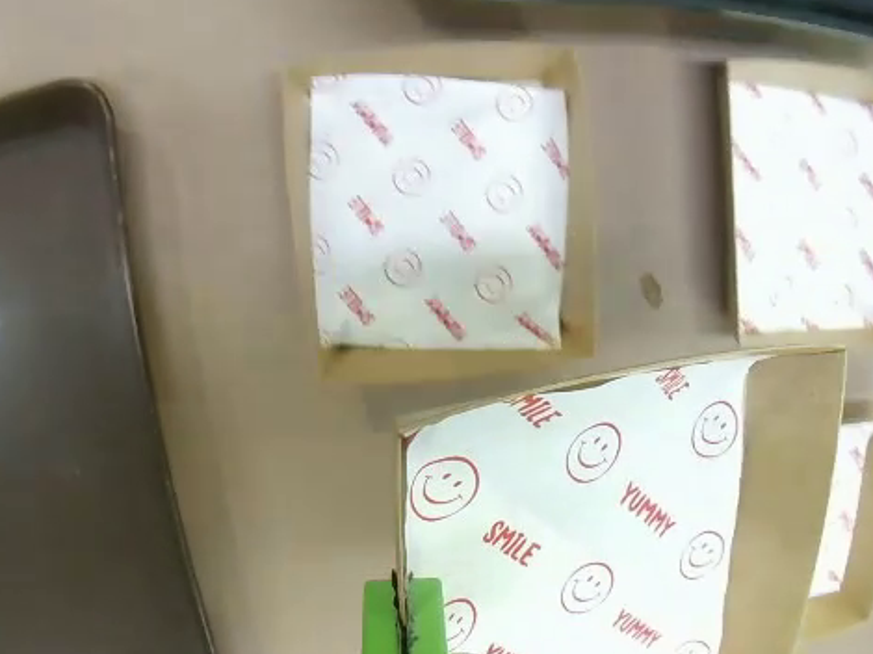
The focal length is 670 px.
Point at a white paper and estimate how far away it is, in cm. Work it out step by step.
Position in the image: (441, 175)
Endpoints: (440, 78), (440, 348)
Size in the image = 348 - 78 = 270 px
True size ≈ 13.1 cm
Depth = focal length * true size / size in the image = 670 * 13.1 / 270 = 32.5 cm
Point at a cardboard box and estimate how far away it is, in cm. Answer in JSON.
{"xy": [543, 64], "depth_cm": 28.8}
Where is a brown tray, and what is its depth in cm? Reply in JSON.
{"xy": [2, 515], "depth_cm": 35.0}
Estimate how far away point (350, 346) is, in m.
0.329
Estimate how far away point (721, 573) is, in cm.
18.2
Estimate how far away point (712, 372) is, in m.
0.164
